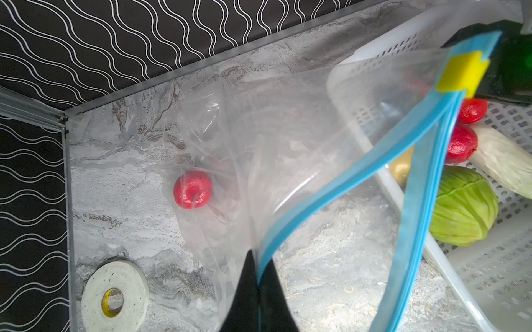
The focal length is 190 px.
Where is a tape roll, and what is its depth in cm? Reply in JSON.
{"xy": [120, 274], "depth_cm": 32.7}
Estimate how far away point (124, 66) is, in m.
0.401
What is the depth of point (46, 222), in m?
0.383
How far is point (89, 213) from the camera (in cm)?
36.7
